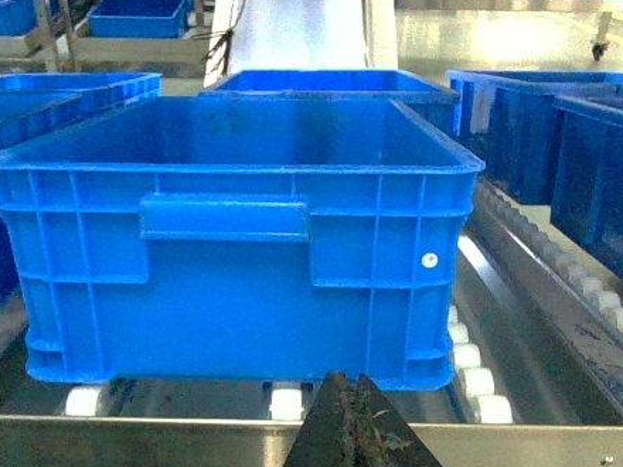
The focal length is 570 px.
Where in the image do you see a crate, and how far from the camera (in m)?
(237,228), 0.344 m

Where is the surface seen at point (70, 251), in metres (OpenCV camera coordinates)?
(-0.160, 0.012, 0.369)

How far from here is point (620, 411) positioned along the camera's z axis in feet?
1.263

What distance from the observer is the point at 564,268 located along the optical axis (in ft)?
2.252

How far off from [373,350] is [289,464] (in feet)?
1.090

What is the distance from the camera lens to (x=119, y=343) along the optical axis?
0.397 meters

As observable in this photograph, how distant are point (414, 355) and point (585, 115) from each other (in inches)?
17.14

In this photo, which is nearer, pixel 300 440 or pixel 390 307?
pixel 300 440

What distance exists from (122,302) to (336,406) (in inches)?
12.89

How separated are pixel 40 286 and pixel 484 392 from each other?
13.08 inches

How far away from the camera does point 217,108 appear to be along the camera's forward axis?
75.8cm

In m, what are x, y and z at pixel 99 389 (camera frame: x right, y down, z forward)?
(-0.156, 0.115, 0.405)

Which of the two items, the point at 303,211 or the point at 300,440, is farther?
the point at 303,211

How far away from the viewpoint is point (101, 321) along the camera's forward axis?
1.278ft

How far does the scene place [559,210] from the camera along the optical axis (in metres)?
0.773

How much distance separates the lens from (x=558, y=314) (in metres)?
0.504

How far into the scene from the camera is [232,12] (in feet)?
4.718
